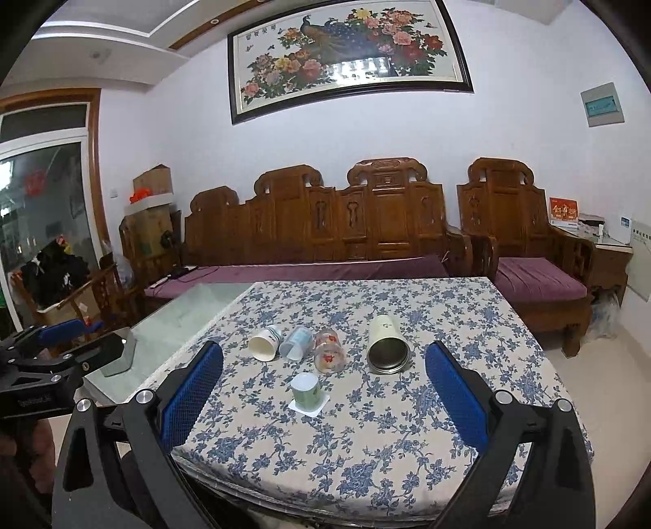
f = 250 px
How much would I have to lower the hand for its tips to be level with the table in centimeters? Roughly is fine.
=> The tool tip's height over the table is 30 cm.
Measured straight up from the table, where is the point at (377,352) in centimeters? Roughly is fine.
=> The point at (377,352) is 4 cm above the table.
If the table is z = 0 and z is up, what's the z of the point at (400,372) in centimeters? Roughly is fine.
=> The point at (400,372) is 0 cm above the table.
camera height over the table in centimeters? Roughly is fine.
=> The lens's height over the table is 37 cm.
